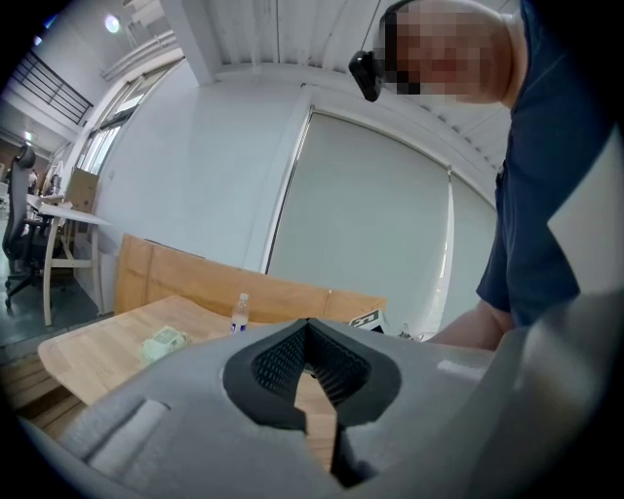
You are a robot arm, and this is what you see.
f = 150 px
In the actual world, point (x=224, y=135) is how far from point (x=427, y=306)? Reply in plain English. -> The straight-line distance between point (x=224, y=135) and point (x=427, y=306) is 236.4 cm.
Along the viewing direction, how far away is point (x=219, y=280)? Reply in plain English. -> The image puts point (x=219, y=280) at a depth of 78.1 cm.
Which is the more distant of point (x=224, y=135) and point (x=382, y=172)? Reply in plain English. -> Of the two, point (x=224, y=135) and point (x=382, y=172), the farther is point (x=382, y=172).
